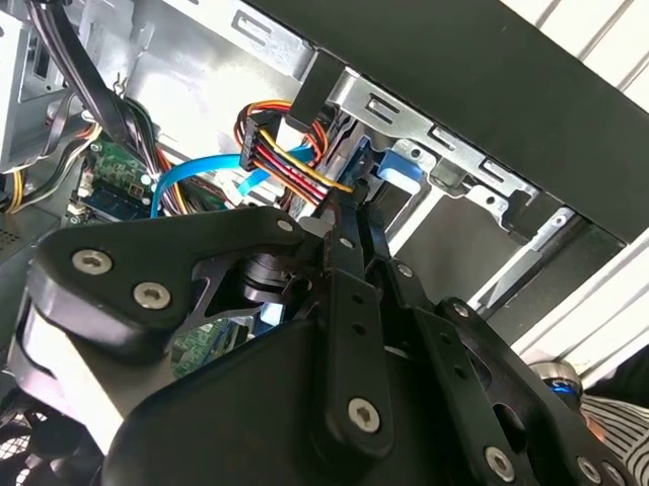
> From the camera's point of view, which is nearer: the surface at (187, 357) or the surface at (391, 65)?
The surface at (391, 65).
> How much extra distance from the camera does the surface at (632, 443) have compared with the surface at (632, 139)?
0.533 m.
> The surface at (632, 443) and the surface at (554, 79): distance?
0.798 m.
> Give me the depth of the surface at (550, 203).
0.144 m.
